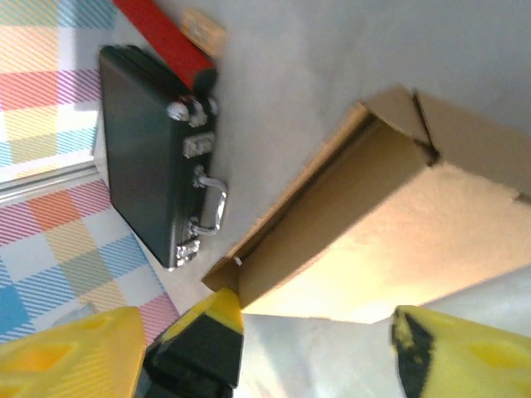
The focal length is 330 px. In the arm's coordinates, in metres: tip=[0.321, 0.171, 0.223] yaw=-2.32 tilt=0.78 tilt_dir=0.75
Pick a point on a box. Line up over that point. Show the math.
Box: pixel (408, 211)
Spot straight below the gripper: (398, 222)
Gap right in the image ≈ 0.003 m
Gap up in the image ≈ 0.006 m
Image right, in the arm's axes = (cos(yaw), sin(yaw)) = (cos(-2.32), sin(-2.32)) = (-0.681, -0.732)
Image up, in the arm's axes = (-sin(yaw), cos(yaw)) = (0.732, -0.681)
Move = gap right × image right + gap up × image up = 0.003 × (-0.681, -0.732) + 0.006 × (0.732, -0.681) = (0.002, -0.006) m
Target = tip + move = (0.321, 0.171) + (0.002, -0.006) = (0.323, 0.165) m
Distance to move = √(0.002² + (-0.006)²) = 0.006 m
Lined up before moving (within 0.02 m)? 0.006 < 0.02, so yes
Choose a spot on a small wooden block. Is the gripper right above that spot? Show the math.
Small wooden block: pixel (203, 32)
Spot straight below the gripper: (398, 222)
Gap right in the image ≈ -0.280 m
Gap up in the image ≈ 0.096 m
Image right, in the arm's axes = (cos(yaw), sin(yaw)) = (cos(-2.32), sin(-2.32)) = (-0.681, -0.732)
Image up, in the arm's axes = (-sin(yaw), cos(yaw)) = (0.732, -0.681)
Move = gap right × image right + gap up × image up = -0.280 × (-0.681, -0.732) + 0.096 × (0.732, -0.681) = (0.261, 0.140) m
Target = tip + move = (0.321, 0.171) + (0.261, 0.140) = (0.582, 0.311) m
Distance to move = √(0.261² + 0.140²) = 0.296 m
Lined up (within 0.02 m)? 0.296 ≥ 0.02, so no
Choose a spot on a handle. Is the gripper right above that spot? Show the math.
Handle: pixel (202, 182)
Spot straight below the gripper: (398, 222)
Gap right in the image ≈ -0.297 m
Gap up in the image ≈ -0.081 m, ignoring height (the point only appears above the landing spot because of the viewpoint)
Image right, in the arm's axes = (cos(yaw), sin(yaw)) = (cos(-2.32), sin(-2.32)) = (-0.681, -0.732)
Image up, in the arm's axes = (-sin(yaw), cos(yaw)) = (0.732, -0.681)
Move = gap right × image right + gap up × image up = -0.297 × (-0.681, -0.732) + (-0.081) × (0.732, -0.681) = (0.143, 0.273) m
Target = tip + move = (0.321, 0.171) + (0.143, 0.273) = (0.464, 0.444) m
Distance to move = √(0.143² + 0.273²) = 0.308 m
Lined up (within 0.02 m)? 0.308 ≥ 0.02, so no
